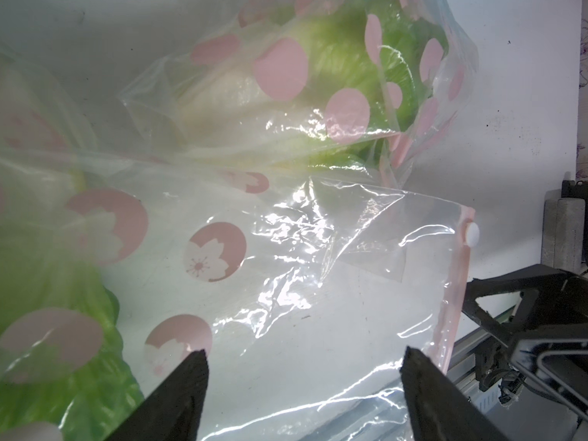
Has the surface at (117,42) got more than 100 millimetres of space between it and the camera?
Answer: Yes.
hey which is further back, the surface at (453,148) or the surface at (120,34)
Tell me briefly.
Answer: Probably the surface at (453,148).
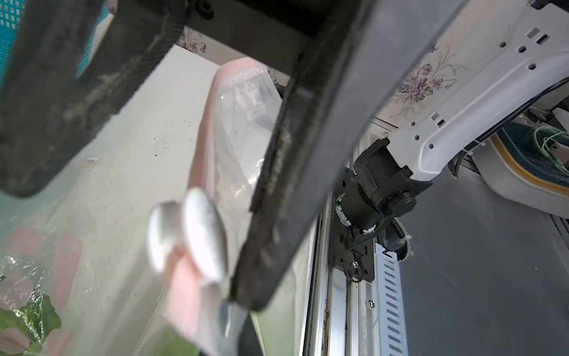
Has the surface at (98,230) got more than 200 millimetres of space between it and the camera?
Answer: Yes.
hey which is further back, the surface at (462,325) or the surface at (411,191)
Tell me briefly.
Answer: Probably the surface at (462,325).
